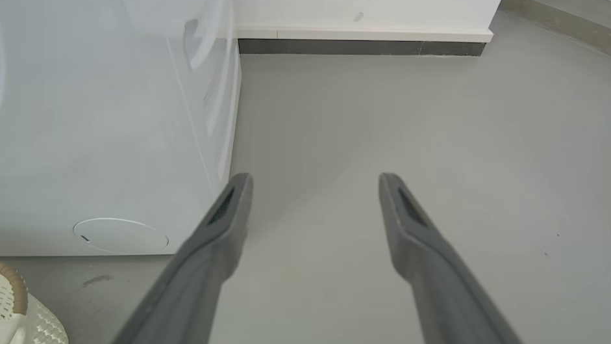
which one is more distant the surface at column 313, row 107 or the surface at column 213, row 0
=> My answer is the surface at column 313, row 107.
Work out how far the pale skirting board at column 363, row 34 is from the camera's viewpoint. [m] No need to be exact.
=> The camera is 0.81 m from the pale skirting board at column 363, row 34.
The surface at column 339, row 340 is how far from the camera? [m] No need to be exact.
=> The depth is 0.43 m.
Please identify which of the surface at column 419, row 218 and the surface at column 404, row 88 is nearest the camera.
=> The nearer one is the surface at column 419, row 218.
